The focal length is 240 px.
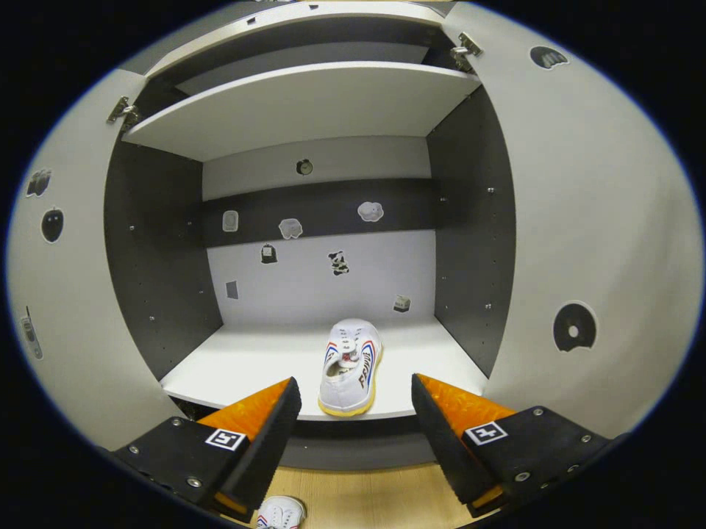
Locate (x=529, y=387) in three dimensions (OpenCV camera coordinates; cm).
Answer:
(16.4, 12.8, 14.2)

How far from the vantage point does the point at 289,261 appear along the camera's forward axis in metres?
0.461

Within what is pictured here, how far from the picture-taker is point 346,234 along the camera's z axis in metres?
0.452

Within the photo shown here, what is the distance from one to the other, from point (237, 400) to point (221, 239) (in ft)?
1.185

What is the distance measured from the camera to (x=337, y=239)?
0.454 meters

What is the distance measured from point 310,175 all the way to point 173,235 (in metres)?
0.299

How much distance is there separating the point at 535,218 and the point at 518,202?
2.7 cm

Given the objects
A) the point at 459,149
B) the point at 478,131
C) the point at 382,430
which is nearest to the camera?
the point at 478,131

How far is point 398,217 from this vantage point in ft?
1.462

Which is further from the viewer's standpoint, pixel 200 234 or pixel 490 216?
pixel 200 234

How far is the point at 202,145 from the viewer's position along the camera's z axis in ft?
1.059

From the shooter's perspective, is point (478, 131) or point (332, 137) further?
point (332, 137)

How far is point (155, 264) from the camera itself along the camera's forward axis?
290mm

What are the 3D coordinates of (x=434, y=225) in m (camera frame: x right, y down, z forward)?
(0.163, -0.088, 0.446)

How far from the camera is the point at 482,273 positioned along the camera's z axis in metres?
0.276

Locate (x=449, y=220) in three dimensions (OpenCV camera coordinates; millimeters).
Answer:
(166, -86, 373)

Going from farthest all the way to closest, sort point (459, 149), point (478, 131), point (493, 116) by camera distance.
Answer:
point (459, 149) > point (478, 131) > point (493, 116)

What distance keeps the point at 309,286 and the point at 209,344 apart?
259 millimetres

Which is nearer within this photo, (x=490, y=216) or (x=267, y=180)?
(x=490, y=216)

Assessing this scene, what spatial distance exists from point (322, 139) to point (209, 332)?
525mm

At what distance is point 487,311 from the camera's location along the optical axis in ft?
0.867

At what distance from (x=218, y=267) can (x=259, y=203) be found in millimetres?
184

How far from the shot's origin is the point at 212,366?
0.324 metres
